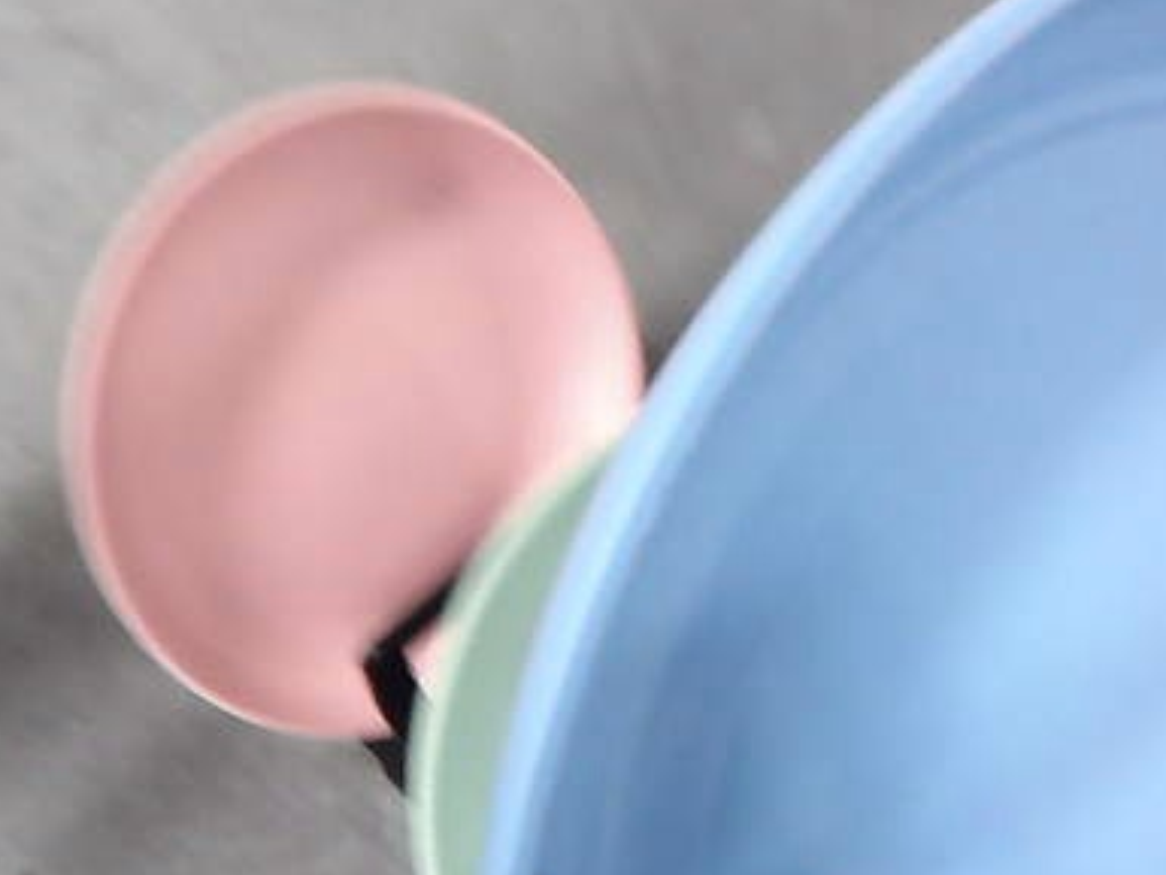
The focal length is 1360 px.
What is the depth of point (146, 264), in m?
0.386
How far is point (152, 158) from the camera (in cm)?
63.9
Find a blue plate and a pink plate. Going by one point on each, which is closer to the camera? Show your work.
Blue plate: at (967, 749), depth ≈ 16.7 cm
Pink plate: at (355, 325), depth ≈ 43.9 cm
Compare the depths: 16.7 < 43.9
Closer to the camera: blue plate
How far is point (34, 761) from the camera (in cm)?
49.3
